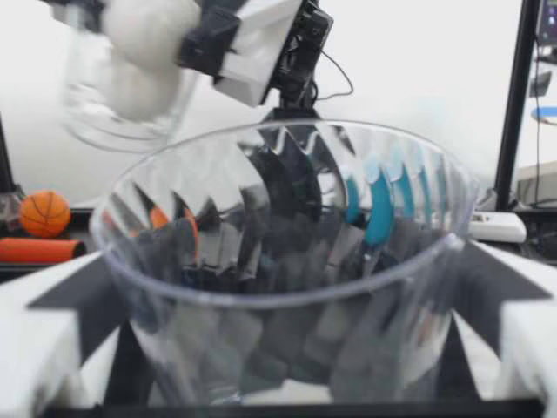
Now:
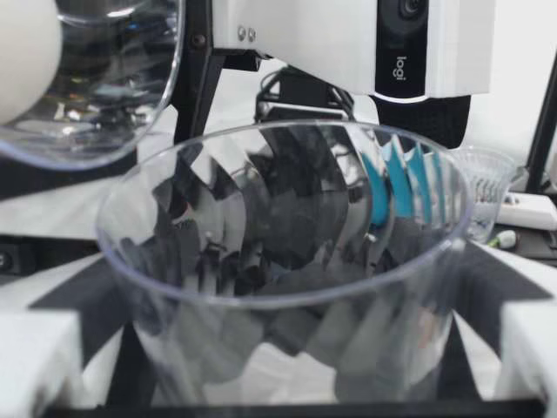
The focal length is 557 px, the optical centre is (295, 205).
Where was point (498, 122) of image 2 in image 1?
[467, 151]
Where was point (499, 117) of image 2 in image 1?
[467, 147]
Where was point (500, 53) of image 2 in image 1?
[462, 91]
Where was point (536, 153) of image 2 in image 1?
[501, 176]
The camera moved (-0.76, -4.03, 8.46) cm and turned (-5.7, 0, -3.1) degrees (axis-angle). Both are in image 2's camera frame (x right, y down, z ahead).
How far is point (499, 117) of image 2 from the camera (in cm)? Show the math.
Same point in image 1: (467, 147)
Lens distortion: small
With the camera's turn undone = (467, 147) rotated by (5.7, 0, 3.1) degrees = (474, 100)
Shift in x = 474 − 499 = -25 px
Pixels from centre = 474 − 295 = 179 px
Depth = (focal length × move right − pixels from centre × move ahead) ÷ shift = (557 × (-0.76) − 179 × 8.46) ÷ (-25) = (-423.32 − 1514.34) ÷ (-25) = -1937.66 ÷ (-25) = 77.5 cm
